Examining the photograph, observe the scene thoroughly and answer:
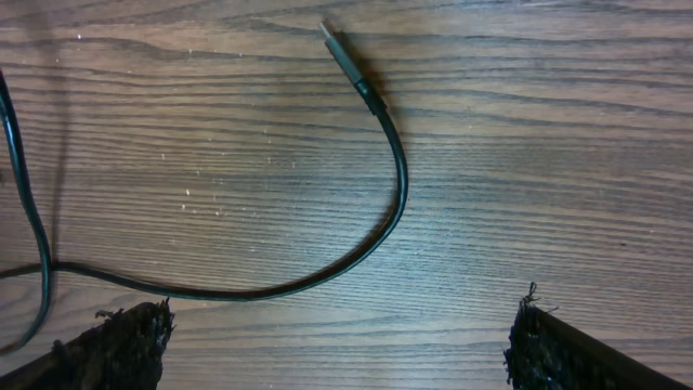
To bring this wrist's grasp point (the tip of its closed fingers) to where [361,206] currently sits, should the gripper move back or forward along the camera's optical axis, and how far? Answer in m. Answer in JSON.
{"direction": "forward", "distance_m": 0.088}

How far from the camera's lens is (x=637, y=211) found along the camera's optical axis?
0.163 m

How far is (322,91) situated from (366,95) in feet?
0.077

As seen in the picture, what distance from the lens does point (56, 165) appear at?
0.200 metres

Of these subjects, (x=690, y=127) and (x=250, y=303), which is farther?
(x=250, y=303)

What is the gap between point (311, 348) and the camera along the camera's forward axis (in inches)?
9.31

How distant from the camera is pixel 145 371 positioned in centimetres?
8.4

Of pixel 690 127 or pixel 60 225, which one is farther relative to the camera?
pixel 60 225

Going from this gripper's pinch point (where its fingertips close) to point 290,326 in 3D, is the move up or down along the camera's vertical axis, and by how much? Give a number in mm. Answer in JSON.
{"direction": "down", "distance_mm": 53}

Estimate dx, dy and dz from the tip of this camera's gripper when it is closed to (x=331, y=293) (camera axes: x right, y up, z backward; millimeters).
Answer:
(-7, -25, -118)

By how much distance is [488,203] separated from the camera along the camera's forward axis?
172mm

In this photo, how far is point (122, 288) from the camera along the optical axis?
23.8 centimetres

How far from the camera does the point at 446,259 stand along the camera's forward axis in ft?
0.622

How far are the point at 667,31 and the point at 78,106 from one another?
0.872 ft

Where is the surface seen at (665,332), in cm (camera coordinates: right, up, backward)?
(17.6, -7.6, -19.0)

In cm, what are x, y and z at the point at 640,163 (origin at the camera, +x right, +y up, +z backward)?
(13.1, 1.3, -15.3)

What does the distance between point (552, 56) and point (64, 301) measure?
1.106 feet

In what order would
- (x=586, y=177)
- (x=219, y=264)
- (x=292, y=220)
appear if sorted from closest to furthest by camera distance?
(x=586, y=177), (x=292, y=220), (x=219, y=264)

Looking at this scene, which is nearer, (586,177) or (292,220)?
(586,177)

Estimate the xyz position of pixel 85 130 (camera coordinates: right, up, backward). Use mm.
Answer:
(-139, 34, -187)

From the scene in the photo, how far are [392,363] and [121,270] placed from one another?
18.9cm

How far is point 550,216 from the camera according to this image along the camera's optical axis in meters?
0.170

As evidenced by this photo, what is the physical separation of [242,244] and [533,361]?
16.1cm

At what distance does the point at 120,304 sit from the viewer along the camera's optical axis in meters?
0.246

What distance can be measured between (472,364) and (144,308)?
0.206 metres

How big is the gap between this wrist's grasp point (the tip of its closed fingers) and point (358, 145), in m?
0.094

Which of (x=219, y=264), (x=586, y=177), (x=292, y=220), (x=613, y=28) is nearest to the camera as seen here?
(x=613, y=28)
